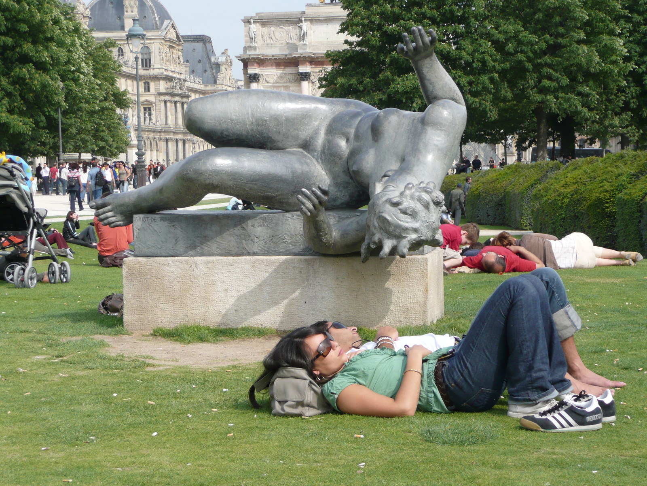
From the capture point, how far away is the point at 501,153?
72.1 m

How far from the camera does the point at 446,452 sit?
11.4 ft

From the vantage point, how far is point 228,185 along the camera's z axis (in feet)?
19.9

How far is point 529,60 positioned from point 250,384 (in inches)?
1261

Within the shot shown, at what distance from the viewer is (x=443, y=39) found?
34.6 metres

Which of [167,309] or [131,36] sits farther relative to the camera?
[131,36]

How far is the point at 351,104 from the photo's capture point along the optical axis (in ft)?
21.1

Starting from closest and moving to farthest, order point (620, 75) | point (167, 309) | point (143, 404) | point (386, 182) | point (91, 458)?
point (91, 458)
point (143, 404)
point (386, 182)
point (167, 309)
point (620, 75)

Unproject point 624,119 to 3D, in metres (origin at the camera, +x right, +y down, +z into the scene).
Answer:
(12.62, -5.16, 34.78)

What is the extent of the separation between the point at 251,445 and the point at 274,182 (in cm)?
280

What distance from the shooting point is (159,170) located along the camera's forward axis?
6234 cm

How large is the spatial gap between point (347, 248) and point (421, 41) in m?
1.52

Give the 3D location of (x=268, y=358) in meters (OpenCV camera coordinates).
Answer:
(-0.27, 0.56, 4.05)

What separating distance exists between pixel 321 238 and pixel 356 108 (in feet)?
3.95

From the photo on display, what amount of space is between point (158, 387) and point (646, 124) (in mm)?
36133

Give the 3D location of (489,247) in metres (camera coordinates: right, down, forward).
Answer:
(2.11, 0.06, 10.55)

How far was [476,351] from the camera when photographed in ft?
12.9

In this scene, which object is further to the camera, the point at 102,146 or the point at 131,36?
the point at 102,146

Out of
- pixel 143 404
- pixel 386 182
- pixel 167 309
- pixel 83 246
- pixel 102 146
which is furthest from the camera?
pixel 102 146

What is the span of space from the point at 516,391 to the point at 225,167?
2.94 metres

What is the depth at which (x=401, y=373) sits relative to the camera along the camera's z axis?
4062 mm

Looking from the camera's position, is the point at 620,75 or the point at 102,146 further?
the point at 102,146

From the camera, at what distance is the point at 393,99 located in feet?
111
